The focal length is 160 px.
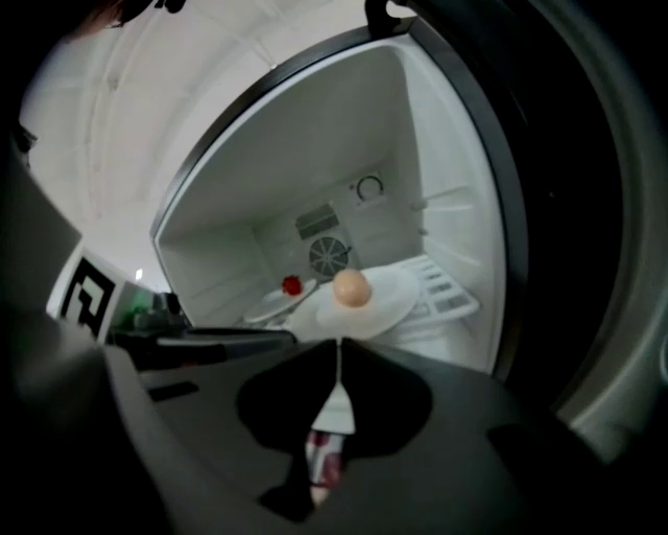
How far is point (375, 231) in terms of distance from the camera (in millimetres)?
280

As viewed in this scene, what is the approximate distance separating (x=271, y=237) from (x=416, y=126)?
1.084 ft

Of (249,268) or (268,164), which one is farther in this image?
(249,268)

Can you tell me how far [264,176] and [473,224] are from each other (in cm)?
20.9

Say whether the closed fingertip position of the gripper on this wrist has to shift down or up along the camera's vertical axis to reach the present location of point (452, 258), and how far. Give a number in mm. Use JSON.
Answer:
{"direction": "up", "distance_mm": 59}

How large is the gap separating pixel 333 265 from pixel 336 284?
0.476 feet

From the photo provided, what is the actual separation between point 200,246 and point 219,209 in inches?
3.93

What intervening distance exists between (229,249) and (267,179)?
0.191m

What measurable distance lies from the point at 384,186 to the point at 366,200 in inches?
1.53

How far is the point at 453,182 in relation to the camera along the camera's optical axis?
8.5 centimetres

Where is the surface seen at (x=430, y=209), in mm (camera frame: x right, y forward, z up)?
(99, 146, 58)

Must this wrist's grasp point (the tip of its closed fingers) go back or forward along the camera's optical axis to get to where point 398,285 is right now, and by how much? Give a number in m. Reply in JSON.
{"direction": "forward", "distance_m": 0.060}

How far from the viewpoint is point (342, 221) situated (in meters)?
0.290

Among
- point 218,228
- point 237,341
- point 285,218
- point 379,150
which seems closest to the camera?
point 237,341

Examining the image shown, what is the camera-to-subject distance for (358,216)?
0.917 ft

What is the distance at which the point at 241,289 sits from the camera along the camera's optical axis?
295mm

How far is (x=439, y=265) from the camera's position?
178 mm

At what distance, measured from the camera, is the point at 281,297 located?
0.993 feet

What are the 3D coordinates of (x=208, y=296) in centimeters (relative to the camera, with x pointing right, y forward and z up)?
(-22.4, 22.8, -5.6)

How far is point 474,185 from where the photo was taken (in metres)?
0.066

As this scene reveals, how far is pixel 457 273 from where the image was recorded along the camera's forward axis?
128 mm

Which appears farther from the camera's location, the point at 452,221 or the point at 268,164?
the point at 268,164

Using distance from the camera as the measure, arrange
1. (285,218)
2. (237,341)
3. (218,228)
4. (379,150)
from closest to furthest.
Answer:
(237,341)
(379,150)
(218,228)
(285,218)

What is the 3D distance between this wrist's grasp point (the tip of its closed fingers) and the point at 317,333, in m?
0.048

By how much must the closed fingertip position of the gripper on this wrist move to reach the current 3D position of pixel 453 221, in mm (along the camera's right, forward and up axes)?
(101, 0, 88)

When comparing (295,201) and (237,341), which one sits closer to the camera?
(237,341)

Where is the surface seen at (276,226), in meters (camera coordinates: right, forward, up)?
(-0.134, 0.330, 0.085)
